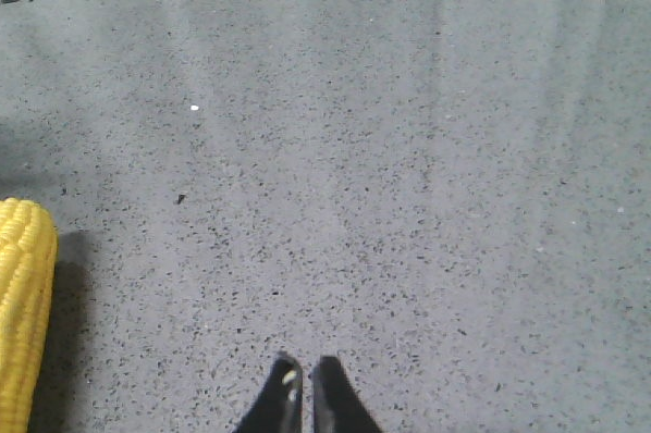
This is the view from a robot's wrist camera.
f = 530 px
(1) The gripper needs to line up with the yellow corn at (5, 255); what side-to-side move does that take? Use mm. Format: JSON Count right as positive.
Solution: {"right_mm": -136}
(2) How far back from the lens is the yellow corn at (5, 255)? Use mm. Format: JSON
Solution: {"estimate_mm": 245}
